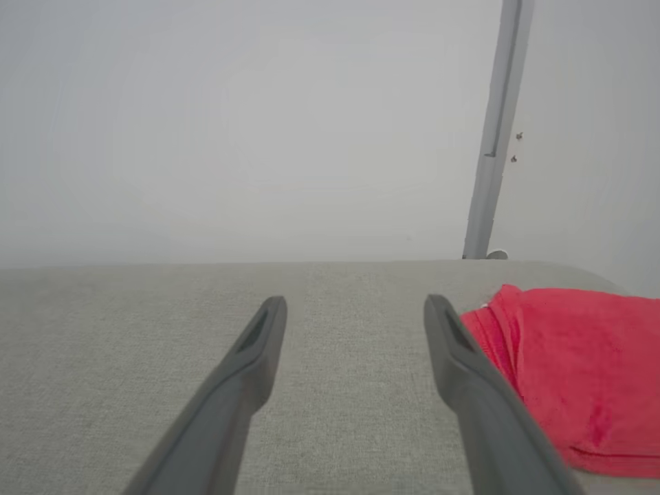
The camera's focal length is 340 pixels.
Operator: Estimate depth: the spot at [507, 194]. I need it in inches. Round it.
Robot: 25 in
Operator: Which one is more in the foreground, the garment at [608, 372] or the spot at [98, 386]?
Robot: the garment at [608, 372]
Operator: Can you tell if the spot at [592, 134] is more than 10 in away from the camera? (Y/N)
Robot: Y
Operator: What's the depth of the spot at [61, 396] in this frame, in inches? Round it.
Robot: 10 in
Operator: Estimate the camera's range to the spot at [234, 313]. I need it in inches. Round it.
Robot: 13 in
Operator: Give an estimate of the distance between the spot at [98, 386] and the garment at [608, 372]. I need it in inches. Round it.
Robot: 15 in
